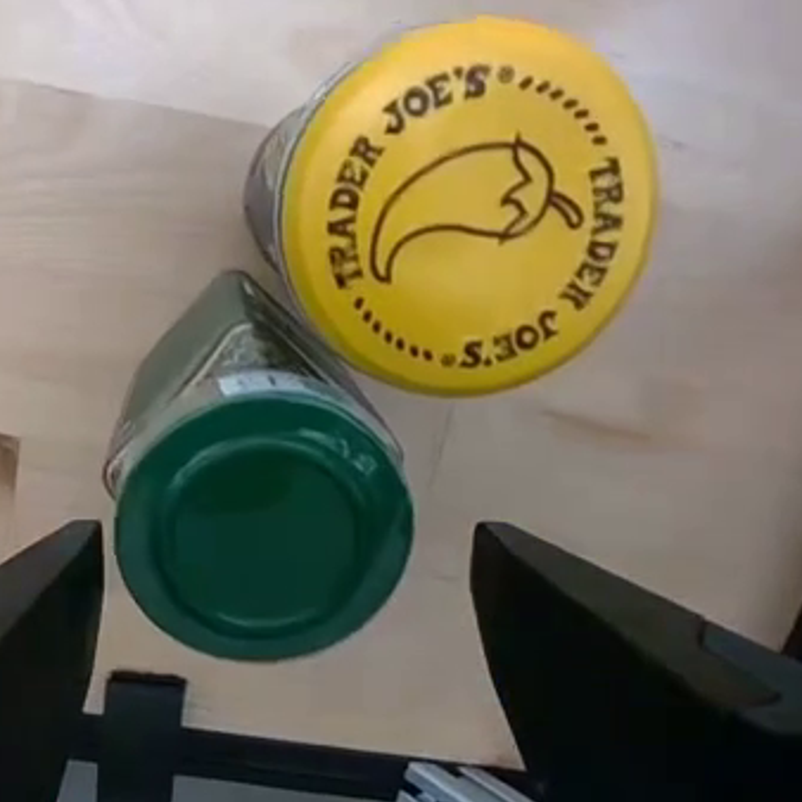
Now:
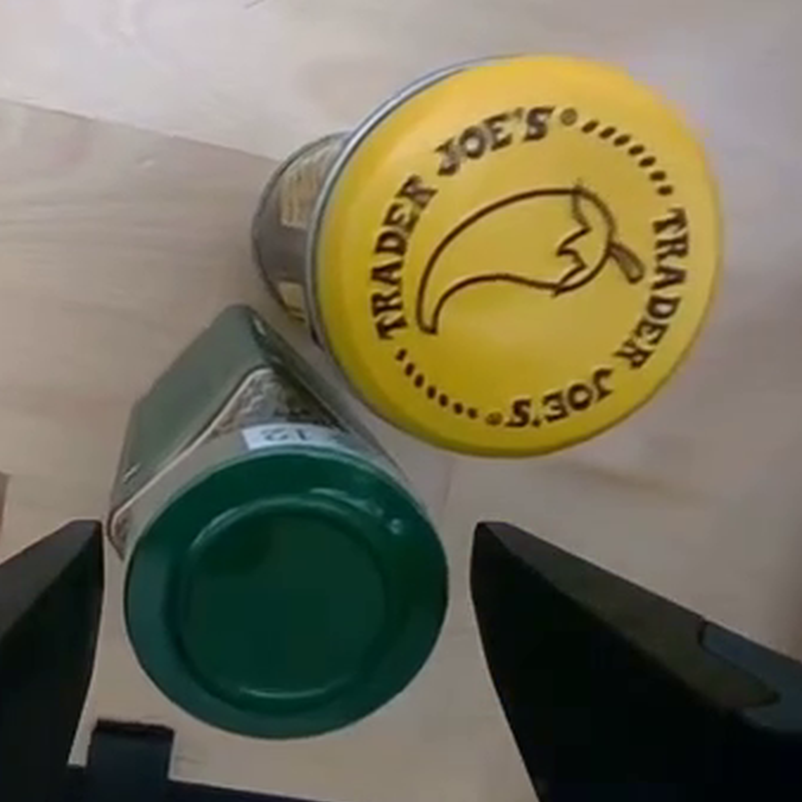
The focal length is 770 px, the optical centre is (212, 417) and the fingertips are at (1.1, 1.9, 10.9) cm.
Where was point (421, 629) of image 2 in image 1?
[389, 559]
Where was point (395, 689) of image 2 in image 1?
[369, 612]
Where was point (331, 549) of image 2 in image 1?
[301, 484]
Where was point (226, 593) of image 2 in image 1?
[207, 528]
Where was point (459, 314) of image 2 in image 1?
[410, 263]
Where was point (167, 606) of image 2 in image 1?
[152, 541]
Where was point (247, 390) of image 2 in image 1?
[229, 344]
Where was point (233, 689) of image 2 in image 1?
[219, 619]
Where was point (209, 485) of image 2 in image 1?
[188, 429]
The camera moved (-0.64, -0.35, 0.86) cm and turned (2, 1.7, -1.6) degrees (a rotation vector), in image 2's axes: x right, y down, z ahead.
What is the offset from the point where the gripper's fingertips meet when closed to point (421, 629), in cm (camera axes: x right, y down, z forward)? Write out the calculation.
In image 1: (389, 559)
Lens distortion: small
With the camera's turn undone = (389, 559) rotated by (-2, -1.7, 1.6) degrees = (362, 591)
Shift in x = 362 - 421 = -59 px
Pixels from centre = 362 - 212 = 150 px
Depth = (focal length · move right - pixels from centre · move ahead) / shift = (770 · (-0.64) - 150 · 0.86) / (-59) = (-492.8 - 129) / (-59) = -621.8 / (-59) = 10.5 cm
Right of the camera = (x - centre x) · depth / focal length = (421 - 212) · 10.5 / 770 = 2.9 cm
Down from the camera = (y - centre y) · depth / focal length = (629 - 417) · 10.5 / 770 = 2.9 cm
From the fingertips = (right, down, depth) - fingertips = (2.9, 2.9, 10.5) - (1.1, 1.9, 10.9) = (1.8, 1.0, -0.4) cm
If I closed now, would that point be between the fingertips? yes
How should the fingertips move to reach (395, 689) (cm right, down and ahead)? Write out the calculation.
In image 1: (369, 612)
Lens distortion: small
With the camera's turn undone = (369, 612) rotated by (-2, -1.7, 1.6) degrees = (341, 644)
Shift in x = 341 - 395 = -54 px
Pixels from centre = 341 - 212 = 129 px
Depth = (focal length · move right - pixels from centre · move ahead) / shift = (770 · (-0.64) - 129 · 0.86) / (-54) = (-492.8 - 110.94) / (-54) = -603.74 / (-54) = 11.2 cm
Right of the camera = (x - centre x) · depth / focal length = (395 - 212) · 11.2 / 770 = 2.7 cm
Down from the camera = (y - centre y) · depth / focal length = (689 - 417) · 11.2 / 770 = 4.0 cm
From the fingertips = (right, down, depth) - fingertips = (2.7, 4.0, 11.2) - (1.1, 1.9, 10.9) = (1.6, 2.1, 0.3) cm
If I closed now, would that point be between the fingertips? no
